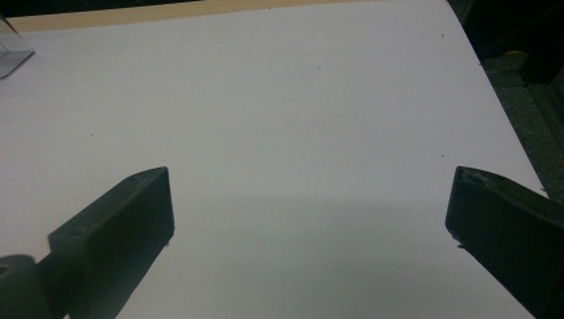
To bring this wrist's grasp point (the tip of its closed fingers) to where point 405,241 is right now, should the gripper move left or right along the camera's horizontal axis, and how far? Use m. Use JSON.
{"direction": "right", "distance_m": 0.062}

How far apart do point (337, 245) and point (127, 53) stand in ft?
1.052

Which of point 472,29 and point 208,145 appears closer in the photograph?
point 208,145

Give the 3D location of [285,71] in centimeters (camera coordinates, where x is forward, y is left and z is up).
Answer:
(27.4, -0.4, 8.3)

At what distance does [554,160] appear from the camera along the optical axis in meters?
0.774

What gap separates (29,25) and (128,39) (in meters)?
0.263

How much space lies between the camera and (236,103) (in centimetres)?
25.7

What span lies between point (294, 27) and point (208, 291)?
274 millimetres

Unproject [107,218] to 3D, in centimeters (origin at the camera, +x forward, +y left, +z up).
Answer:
(6.2, 3.7, -1.3)

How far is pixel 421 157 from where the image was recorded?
19.9 cm

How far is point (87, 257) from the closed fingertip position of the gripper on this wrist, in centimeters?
7.4

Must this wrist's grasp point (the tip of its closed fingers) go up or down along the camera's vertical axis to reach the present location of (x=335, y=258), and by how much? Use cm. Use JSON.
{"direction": "down", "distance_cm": 5.0}

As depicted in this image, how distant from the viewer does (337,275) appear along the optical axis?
16.0 cm

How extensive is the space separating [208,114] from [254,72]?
2.57 inches

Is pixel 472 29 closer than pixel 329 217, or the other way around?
pixel 329 217

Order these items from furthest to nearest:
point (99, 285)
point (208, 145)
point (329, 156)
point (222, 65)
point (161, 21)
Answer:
point (161, 21)
point (222, 65)
point (208, 145)
point (329, 156)
point (99, 285)

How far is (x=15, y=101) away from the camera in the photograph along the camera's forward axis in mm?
308

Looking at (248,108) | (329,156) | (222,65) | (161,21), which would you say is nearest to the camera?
(329,156)

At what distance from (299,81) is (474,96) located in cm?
14.2

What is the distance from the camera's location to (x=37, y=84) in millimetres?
323

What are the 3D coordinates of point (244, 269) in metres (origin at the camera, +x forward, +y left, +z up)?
(0.168, 0.022, -0.064)

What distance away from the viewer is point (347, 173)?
19.8 cm

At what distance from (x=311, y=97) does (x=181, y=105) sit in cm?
11.9

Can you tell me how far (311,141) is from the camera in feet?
0.721

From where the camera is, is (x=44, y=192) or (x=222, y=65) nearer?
(x=44, y=192)

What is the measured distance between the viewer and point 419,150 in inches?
7.97

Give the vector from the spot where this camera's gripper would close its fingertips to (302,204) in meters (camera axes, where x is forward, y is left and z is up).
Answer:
(0.077, -0.005, -0.023)
